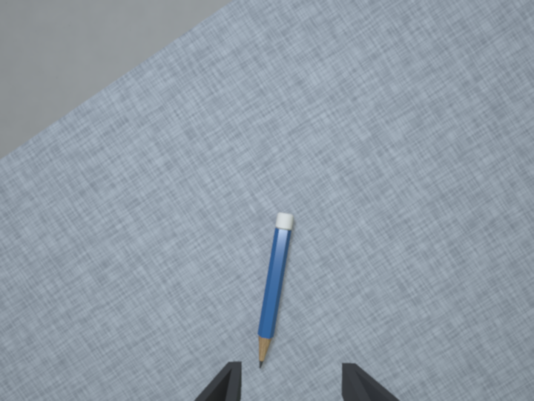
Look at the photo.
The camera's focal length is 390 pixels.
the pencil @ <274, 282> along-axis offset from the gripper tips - 8.7cm
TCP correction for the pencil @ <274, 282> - left: 0.4cm and up: 1.3cm
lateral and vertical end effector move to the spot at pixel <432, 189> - right: 8.9cm and up: 6.5cm
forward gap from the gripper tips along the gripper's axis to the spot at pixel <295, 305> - 9.6cm
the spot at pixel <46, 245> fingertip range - 17.4cm
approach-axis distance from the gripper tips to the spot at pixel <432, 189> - 9.3cm
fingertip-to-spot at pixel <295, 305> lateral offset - right: 0.9cm
